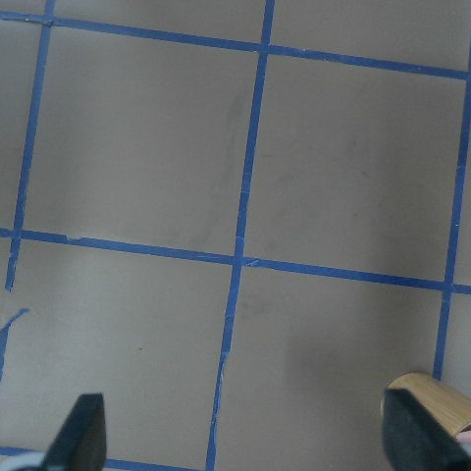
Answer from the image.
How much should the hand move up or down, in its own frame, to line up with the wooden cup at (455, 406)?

Move the gripper 120 mm down.

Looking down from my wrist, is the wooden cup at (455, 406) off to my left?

no

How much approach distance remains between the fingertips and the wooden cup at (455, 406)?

239 mm from the fingertips.

